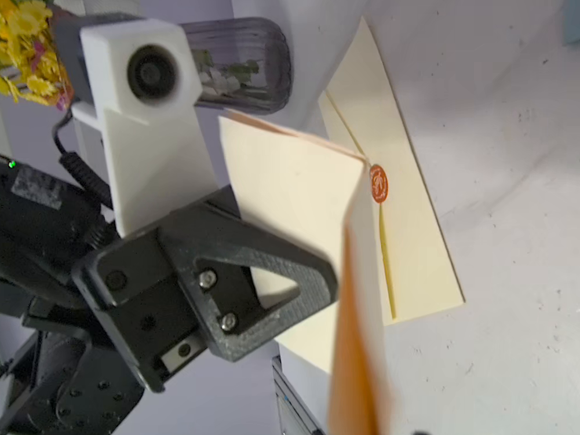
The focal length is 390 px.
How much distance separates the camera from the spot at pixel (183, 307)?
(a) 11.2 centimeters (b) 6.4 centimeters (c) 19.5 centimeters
(c)
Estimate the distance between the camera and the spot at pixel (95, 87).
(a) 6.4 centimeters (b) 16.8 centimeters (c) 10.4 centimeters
(b)
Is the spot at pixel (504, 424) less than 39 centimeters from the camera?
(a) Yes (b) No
(a)
